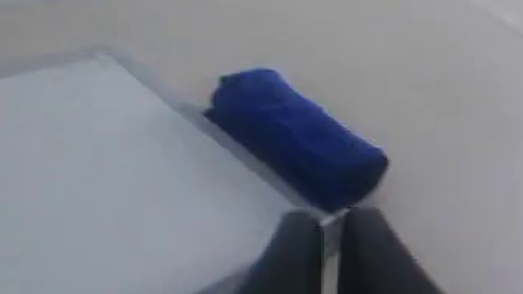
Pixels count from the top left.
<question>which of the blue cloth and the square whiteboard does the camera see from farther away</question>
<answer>blue cloth</answer>
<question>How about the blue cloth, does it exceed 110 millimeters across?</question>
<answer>No</answer>
